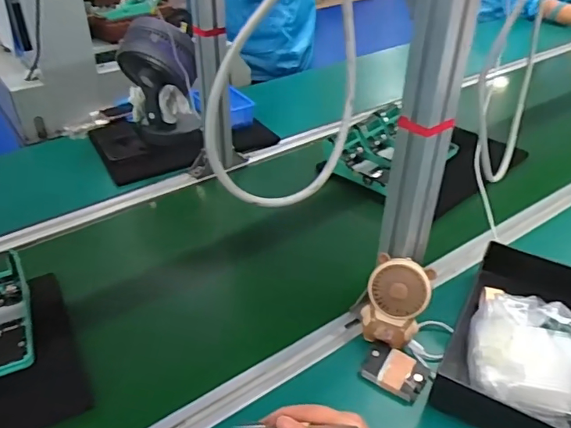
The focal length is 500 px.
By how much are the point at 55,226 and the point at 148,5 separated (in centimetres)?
78.7

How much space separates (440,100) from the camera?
1.634 ft

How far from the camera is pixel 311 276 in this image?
0.93 metres

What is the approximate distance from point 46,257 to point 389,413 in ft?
1.68

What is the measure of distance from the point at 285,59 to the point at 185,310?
0.97 metres

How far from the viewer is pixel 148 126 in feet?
3.38

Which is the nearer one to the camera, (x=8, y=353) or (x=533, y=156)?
(x=8, y=353)

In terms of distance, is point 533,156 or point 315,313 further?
point 533,156

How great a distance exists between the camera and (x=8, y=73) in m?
1.18

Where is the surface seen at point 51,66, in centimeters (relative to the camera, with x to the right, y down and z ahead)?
(-51.6, -32.5, 106.4)

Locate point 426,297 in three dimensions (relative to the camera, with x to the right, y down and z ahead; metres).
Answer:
(0.160, 0.094, 0.572)

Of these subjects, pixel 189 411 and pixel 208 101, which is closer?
pixel 189 411

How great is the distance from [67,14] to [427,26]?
0.86m

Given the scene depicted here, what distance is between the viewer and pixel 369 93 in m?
1.08

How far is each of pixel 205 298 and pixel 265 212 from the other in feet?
0.60

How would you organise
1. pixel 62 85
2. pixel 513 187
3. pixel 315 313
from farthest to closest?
1. pixel 513 187
2. pixel 62 85
3. pixel 315 313

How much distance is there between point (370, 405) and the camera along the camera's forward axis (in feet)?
1.82

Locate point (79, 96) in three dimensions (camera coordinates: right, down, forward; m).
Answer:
(-0.492, -0.281, 1.154)

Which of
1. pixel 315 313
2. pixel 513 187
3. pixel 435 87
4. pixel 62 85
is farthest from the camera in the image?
pixel 513 187

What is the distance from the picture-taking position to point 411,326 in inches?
23.10

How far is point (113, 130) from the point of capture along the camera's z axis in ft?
3.64

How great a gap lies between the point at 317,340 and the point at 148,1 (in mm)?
1068

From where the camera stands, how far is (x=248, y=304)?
894 mm
